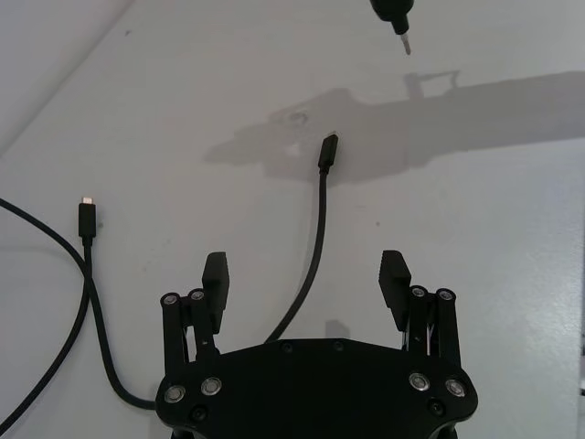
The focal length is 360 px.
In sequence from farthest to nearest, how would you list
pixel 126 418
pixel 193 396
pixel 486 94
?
pixel 486 94, pixel 126 418, pixel 193 396

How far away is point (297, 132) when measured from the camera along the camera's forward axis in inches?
12.76

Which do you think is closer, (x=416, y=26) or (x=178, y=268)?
(x=178, y=268)

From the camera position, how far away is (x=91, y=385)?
21.7cm

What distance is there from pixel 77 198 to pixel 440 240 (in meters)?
0.29

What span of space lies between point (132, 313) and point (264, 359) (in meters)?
0.17

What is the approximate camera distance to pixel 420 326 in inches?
5.22

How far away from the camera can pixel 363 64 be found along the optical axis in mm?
379

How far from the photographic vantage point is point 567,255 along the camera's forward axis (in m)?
0.24

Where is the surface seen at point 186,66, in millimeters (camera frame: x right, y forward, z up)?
(-121, 411, 178)

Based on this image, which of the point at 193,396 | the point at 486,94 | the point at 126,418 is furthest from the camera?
the point at 486,94

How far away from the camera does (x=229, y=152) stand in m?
0.32

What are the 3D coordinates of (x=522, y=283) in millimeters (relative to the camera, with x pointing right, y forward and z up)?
(147, 227, -40)

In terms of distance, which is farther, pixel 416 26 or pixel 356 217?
pixel 416 26

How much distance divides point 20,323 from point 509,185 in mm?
375

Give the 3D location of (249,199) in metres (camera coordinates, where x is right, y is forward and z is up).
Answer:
(-0.033, 0.285, 0.017)

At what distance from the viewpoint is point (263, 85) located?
0.37 m

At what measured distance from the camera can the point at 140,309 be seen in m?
0.24

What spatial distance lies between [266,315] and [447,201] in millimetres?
156

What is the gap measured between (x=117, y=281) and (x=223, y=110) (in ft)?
0.62

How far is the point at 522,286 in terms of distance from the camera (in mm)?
226

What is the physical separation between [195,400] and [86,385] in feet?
0.54

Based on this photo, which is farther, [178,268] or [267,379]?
[178,268]
